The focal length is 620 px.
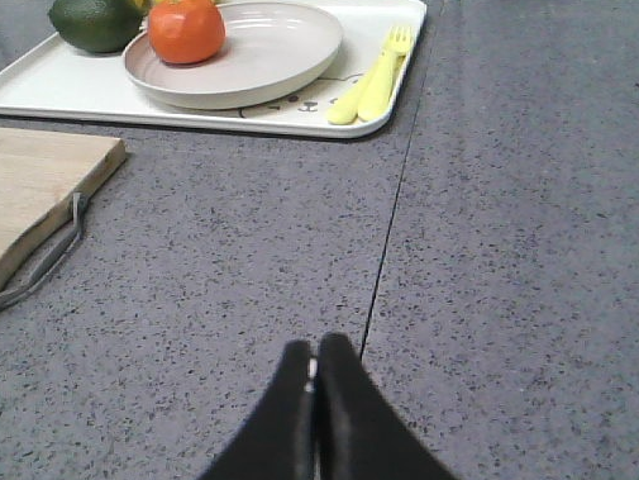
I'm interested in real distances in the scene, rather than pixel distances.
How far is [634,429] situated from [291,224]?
21.8cm

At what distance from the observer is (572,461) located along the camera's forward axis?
26.8cm

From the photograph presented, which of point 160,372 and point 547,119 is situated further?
point 547,119

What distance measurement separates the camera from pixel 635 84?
50.5 cm

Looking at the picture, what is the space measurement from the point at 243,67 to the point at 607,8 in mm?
372

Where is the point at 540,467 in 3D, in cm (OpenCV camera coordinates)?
(9.2, 9.5, 26.7)

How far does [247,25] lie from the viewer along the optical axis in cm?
65.2

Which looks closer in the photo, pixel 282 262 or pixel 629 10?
pixel 282 262

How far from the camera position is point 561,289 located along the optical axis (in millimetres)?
341

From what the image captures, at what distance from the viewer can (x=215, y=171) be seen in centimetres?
45.5

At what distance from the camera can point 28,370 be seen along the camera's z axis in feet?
1.072

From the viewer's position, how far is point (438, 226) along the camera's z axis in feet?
1.278

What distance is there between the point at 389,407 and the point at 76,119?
1.654 feet

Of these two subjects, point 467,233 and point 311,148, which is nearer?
point 467,233

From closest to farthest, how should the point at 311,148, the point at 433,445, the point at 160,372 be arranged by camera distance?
1. the point at 433,445
2. the point at 160,372
3. the point at 311,148

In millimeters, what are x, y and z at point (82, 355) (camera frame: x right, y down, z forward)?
(-125, 60, 332)

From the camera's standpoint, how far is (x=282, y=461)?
0.075 meters

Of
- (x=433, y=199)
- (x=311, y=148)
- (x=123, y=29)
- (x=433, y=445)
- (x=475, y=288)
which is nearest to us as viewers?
(x=433, y=445)

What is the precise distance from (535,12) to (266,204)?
1.286 ft

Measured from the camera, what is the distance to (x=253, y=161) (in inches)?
18.18

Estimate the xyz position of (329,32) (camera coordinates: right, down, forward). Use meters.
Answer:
(0.010, -0.198, 0.588)

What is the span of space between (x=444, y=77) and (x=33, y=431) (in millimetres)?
414

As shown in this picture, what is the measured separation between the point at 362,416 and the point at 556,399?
0.235m
